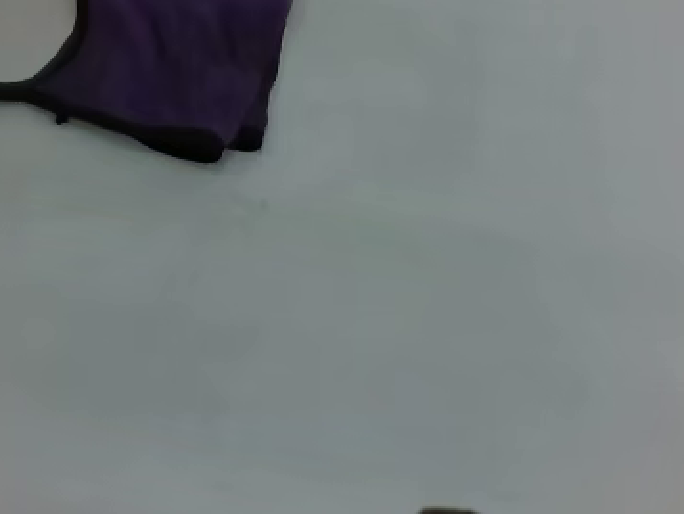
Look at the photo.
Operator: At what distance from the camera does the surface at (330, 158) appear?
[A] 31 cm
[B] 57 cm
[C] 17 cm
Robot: B
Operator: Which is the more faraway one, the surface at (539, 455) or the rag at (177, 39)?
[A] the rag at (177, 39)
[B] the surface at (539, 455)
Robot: A
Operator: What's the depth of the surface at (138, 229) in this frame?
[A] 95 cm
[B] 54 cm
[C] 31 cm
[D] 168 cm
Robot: B
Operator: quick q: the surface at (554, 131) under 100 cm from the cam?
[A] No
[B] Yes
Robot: B
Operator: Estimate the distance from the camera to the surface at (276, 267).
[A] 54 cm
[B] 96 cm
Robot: A
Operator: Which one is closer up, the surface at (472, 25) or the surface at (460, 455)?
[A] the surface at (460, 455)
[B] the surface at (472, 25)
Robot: A
